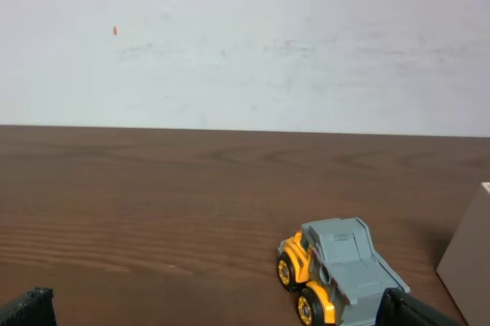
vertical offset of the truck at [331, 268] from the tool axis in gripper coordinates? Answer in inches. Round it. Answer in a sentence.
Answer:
Move the gripper 4 in down.
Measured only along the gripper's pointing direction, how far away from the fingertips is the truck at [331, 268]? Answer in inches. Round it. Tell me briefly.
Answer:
Around 5 in to go.
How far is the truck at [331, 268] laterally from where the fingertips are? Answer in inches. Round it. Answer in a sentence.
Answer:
That's 4 in right.
